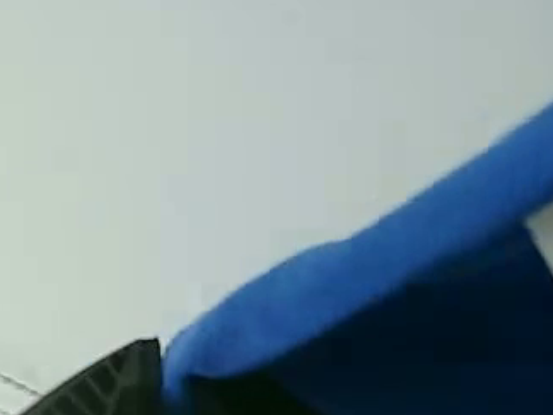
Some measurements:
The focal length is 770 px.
Where along the depth axis is the point at (523, 17), counting from the camera? Roughly is fine. About 54 cm
Depth-wise, the point at (106, 378) or the point at (335, 16): which comes first? The point at (106, 378)
Quick one: depth of the point at (127, 267)? Roughly is fine. About 61 cm
